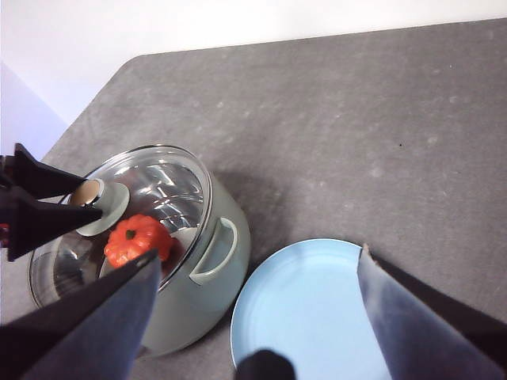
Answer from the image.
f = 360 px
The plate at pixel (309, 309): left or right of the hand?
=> right
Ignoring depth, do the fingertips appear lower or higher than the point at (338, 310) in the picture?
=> higher
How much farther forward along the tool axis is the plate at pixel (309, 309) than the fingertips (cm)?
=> 22.1 cm
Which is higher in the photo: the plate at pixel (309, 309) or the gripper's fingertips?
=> the gripper's fingertips
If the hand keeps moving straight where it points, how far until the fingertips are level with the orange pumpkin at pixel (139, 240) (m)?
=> 0.267 m
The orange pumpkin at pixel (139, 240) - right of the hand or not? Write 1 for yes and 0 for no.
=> 0
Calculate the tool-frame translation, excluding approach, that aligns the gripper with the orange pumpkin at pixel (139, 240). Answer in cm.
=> 14.6 cm to the left, then 14.3 cm down
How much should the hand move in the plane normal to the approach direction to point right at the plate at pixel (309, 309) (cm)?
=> 5.8 cm to the right, then 20.9 cm down
